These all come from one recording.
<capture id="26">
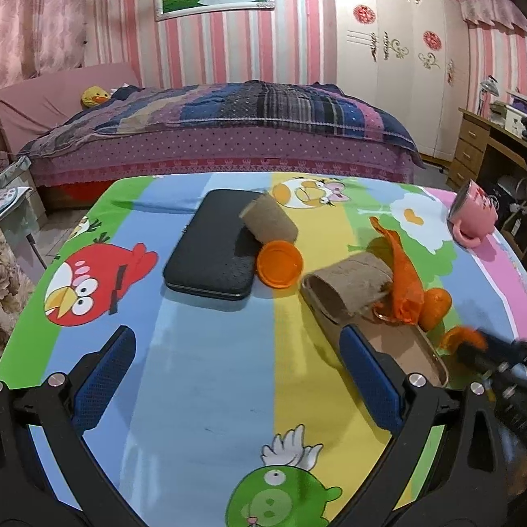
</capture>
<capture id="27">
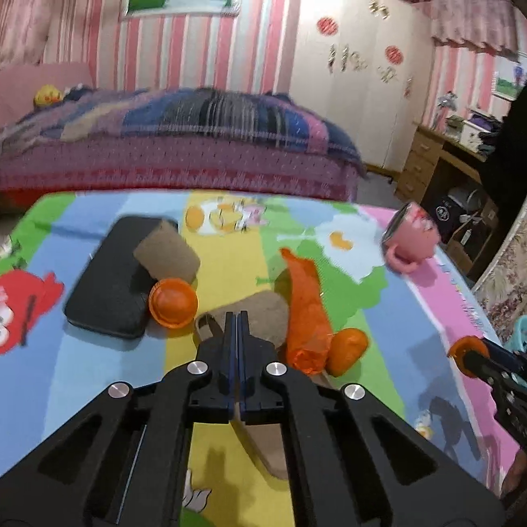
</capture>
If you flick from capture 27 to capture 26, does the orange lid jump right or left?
right
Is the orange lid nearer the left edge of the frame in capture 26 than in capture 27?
no
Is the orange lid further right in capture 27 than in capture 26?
no
